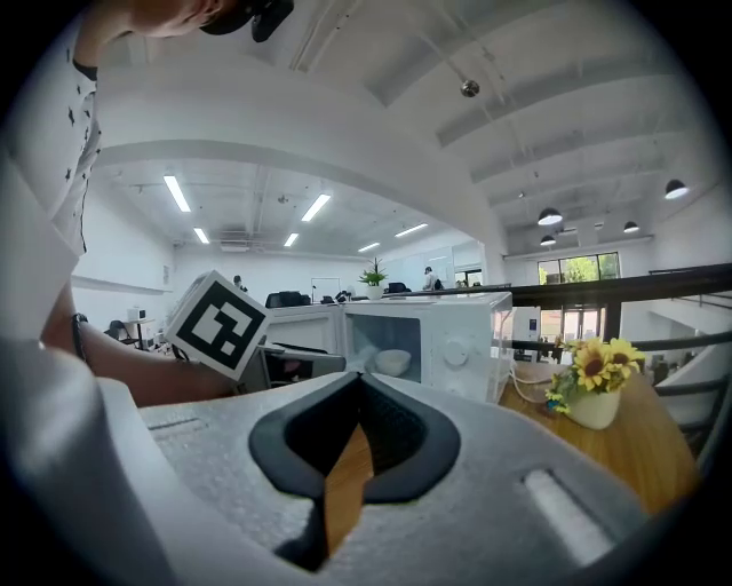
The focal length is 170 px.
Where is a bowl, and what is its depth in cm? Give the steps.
Location: (392, 361)
Endpoints: (374, 362), (410, 362)
Span in the image = 410 - 374 = 36 px
True span ≈ 10.0 cm
Distance = focal length × true span / span in the image = 170 × 10.0 / 36 = 47.2 cm
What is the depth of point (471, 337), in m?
0.23
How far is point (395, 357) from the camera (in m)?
0.47
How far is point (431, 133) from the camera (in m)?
2.43
